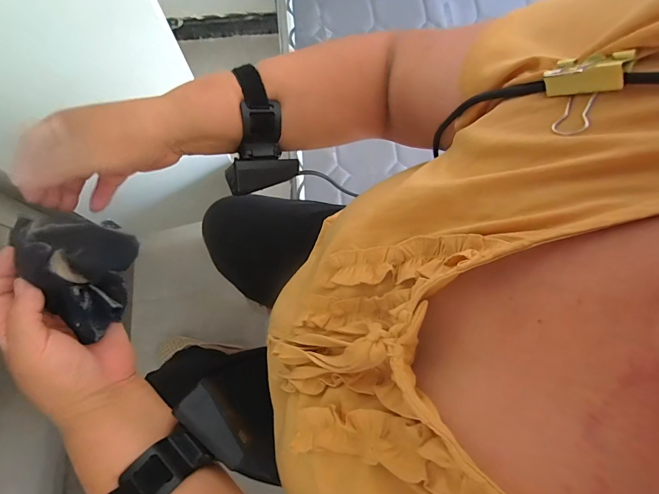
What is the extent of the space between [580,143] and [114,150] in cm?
31.3

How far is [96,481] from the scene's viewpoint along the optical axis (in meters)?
0.26

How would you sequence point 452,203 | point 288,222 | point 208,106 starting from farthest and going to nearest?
point 288,222 → point 208,106 → point 452,203

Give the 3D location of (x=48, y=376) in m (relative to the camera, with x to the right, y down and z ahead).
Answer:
(-0.206, 0.095, 0.262)

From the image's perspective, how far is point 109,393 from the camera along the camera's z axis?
287 millimetres

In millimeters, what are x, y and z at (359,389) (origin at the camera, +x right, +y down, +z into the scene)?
(19, 91, 228)

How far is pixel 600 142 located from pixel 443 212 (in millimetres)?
82

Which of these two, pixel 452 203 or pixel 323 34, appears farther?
pixel 323 34

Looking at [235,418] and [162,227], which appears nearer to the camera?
[235,418]

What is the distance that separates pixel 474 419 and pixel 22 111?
762mm

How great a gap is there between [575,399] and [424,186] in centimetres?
13.6

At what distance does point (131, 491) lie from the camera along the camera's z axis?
0.835 feet

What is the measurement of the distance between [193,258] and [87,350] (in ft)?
3.03

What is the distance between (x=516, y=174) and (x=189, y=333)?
3.649 feet

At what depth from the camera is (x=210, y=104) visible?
0.30 m

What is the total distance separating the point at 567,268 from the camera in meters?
0.16

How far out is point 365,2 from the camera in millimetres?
894

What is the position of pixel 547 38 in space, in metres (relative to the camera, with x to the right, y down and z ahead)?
(0.123, -0.118, 0.202)

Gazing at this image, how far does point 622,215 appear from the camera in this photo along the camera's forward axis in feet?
0.49

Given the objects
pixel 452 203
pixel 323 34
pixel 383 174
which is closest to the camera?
pixel 452 203

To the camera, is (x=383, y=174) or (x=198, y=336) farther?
(x=198, y=336)

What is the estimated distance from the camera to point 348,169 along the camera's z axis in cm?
73.8

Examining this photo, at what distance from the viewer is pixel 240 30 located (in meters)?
1.44
